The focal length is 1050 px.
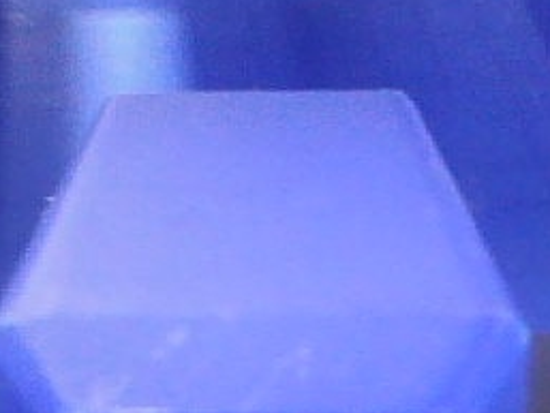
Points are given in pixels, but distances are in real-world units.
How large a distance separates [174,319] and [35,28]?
1.637 feet

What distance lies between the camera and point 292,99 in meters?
0.140

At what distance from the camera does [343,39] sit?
56.3 cm

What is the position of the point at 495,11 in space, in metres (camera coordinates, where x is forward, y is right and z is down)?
(0.581, 0.121, -0.107)

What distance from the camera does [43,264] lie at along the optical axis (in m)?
0.091

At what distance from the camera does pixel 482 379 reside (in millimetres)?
78

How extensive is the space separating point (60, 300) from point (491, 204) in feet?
1.405

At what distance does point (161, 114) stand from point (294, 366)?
0.065m

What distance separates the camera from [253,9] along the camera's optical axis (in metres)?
0.574

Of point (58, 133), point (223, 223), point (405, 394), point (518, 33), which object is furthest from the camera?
point (518, 33)

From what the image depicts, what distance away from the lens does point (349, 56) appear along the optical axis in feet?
1.819

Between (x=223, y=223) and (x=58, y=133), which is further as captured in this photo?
(x=58, y=133)

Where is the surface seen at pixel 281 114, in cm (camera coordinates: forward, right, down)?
(13.1, 0.1, -1.2)

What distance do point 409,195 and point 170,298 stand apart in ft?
0.094

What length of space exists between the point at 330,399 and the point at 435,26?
0.515m

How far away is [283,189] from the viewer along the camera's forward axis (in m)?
0.105

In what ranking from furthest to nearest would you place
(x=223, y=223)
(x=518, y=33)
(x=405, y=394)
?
1. (x=518, y=33)
2. (x=223, y=223)
3. (x=405, y=394)

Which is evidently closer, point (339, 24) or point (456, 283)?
point (456, 283)

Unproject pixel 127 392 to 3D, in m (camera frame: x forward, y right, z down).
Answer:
(0.076, -0.011, 0.014)

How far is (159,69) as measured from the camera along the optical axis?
0.542 m

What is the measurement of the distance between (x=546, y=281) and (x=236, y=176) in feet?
1.256

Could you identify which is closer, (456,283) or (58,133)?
(456,283)

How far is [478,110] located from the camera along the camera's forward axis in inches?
21.01
